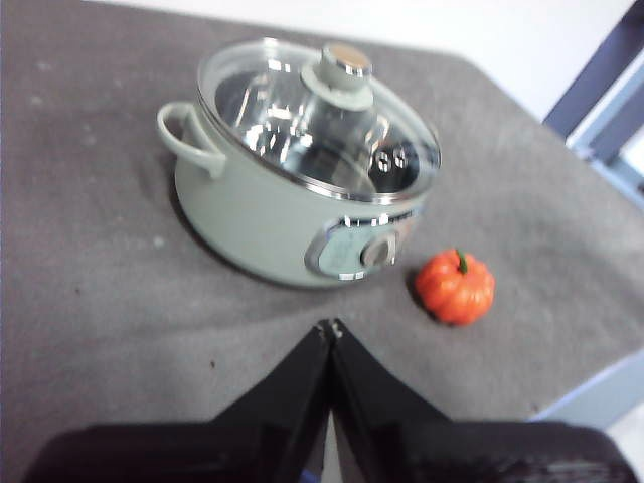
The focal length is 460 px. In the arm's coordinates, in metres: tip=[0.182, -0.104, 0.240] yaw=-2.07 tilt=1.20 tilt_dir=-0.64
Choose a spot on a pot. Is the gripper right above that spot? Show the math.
Pot: at (272, 201)
Spot straight below the gripper: below the picture
Gap right in the picture: about -0.004 m
Gap up in the picture: about 0.205 m
Picture right, in the arm's axes = (cos(yaw), sin(yaw)) = (cos(-2.07), sin(-2.07)) = (-0.479, -0.878)
Picture up, in the arm's axes = (-sin(yaw), cos(yaw)) = (0.878, -0.479)
Move = gap right * picture right + gap up * picture up = -0.004 * (-0.479, -0.878) + 0.205 * (0.878, -0.479) = (0.182, -0.095) m
Goal = tip + move = (0.182, -0.104) + (0.182, -0.095) = (0.364, -0.199) m
Distance to move = sqrt(0.182^2 + (-0.095)^2) = 0.205 m
Lined up (within 0.02 m)? 0.205 >= 0.02, so no
